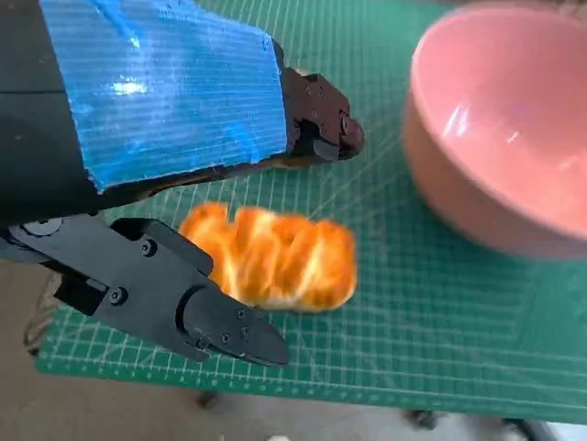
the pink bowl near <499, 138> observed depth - 295 mm.
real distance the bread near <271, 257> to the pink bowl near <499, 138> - 226 mm.
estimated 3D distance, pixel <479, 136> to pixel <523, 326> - 150 mm.
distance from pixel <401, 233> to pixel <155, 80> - 234 mm.
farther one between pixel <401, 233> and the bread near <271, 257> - Pixel <401, 233>.
